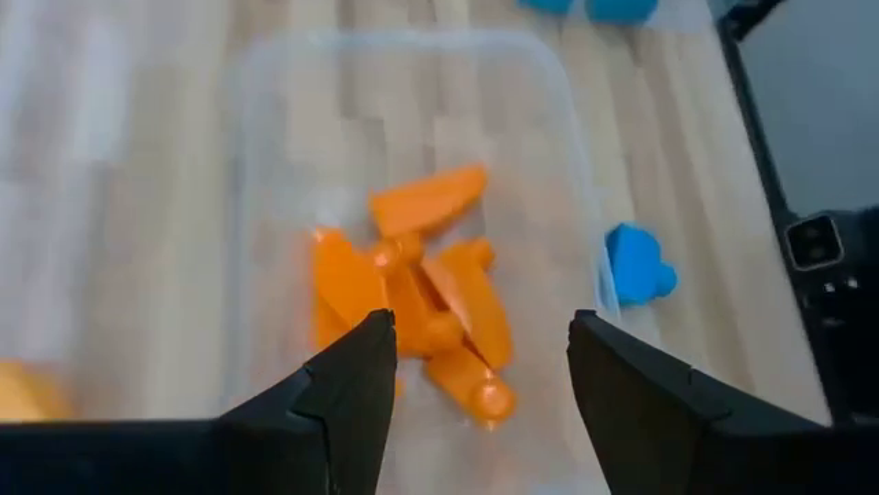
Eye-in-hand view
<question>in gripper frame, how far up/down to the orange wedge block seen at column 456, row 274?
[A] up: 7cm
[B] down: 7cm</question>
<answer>B</answer>
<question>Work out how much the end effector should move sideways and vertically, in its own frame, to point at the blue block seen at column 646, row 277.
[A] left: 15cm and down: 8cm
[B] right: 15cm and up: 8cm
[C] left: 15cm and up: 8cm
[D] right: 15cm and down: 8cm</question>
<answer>D</answer>
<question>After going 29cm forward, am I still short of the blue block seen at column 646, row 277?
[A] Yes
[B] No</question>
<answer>B</answer>
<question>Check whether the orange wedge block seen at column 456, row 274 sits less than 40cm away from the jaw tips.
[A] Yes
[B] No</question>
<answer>A</answer>
